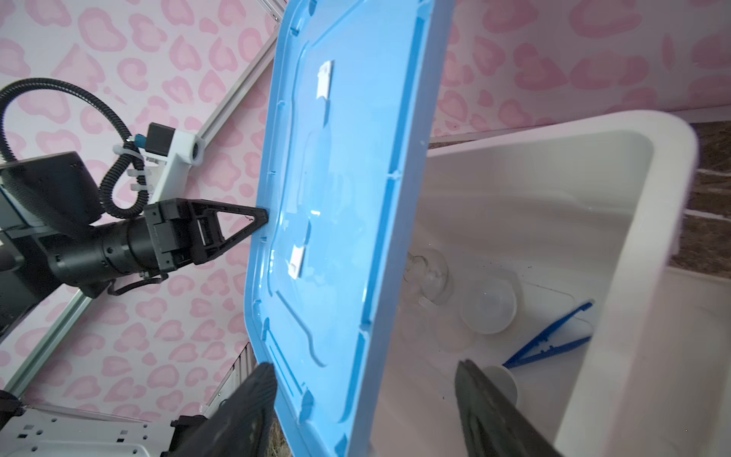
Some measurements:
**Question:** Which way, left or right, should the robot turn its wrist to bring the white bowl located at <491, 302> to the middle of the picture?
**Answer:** Right

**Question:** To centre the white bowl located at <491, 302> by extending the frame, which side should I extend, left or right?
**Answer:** Right

